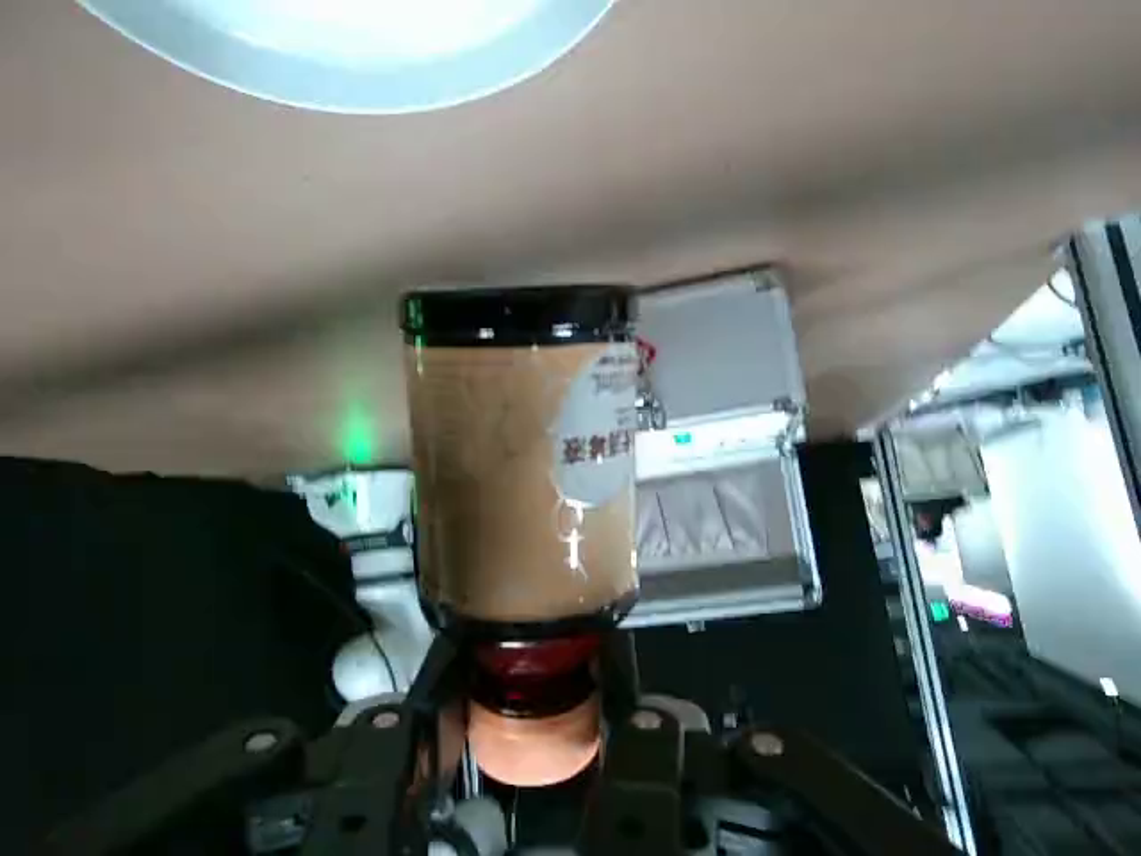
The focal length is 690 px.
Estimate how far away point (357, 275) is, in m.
0.47
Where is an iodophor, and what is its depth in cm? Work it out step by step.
Location: (525, 464)
Edge pixels: (518, 288), (536, 621)
Size in the image = √((536 − 518)² + (621 − 288)²) = 333 px
True size ≈ 5.5 cm
Distance from the camera = focal length × true size / size in the image = 690 × 5.5 / 333 = 11.4 cm
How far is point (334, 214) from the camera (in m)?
0.39
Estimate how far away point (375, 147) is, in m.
0.33
